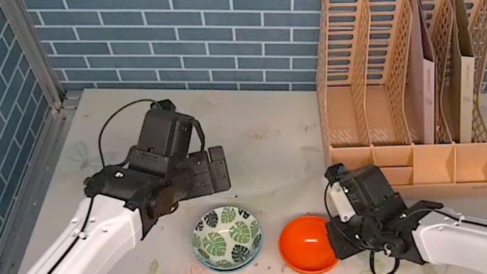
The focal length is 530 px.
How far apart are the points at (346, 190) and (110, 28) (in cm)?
65.9
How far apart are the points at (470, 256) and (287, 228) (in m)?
0.401
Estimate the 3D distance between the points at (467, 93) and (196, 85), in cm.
63.4
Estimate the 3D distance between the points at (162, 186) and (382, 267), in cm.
50.8
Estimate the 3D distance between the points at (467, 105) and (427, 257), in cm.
38.4
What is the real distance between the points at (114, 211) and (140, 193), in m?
0.037
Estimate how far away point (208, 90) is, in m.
1.264
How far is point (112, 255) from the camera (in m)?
0.539
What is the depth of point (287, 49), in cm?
117.3
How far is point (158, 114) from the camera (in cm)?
64.1
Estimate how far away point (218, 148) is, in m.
0.782
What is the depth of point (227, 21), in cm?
111.2
